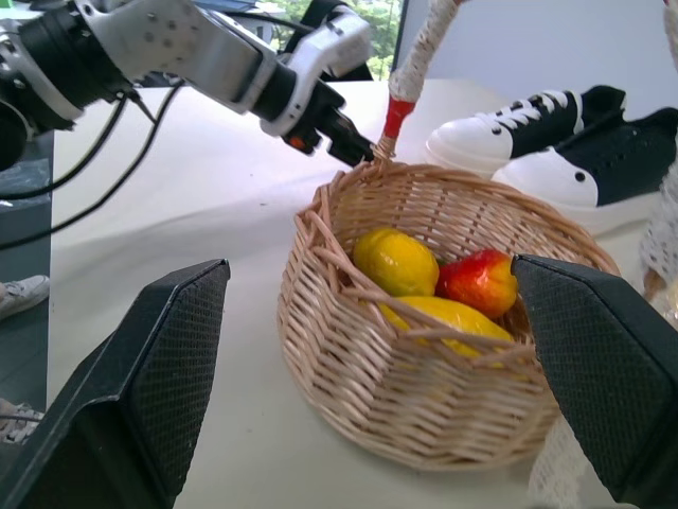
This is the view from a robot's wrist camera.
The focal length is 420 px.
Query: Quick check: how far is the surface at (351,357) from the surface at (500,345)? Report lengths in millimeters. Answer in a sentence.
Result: The actual distance between the surface at (351,357) and the surface at (500,345) is close to 74 mm.
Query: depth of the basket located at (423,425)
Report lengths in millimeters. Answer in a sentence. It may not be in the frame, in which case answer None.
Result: The basket located at (423,425) lies at roughly 212 mm from the camera.
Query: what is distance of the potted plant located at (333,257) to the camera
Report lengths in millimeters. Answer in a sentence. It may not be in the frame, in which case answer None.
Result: None
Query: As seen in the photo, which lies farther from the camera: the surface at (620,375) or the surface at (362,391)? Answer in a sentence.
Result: Between the surface at (620,375) and the surface at (362,391), the one lying at greater depth is the surface at (362,391).
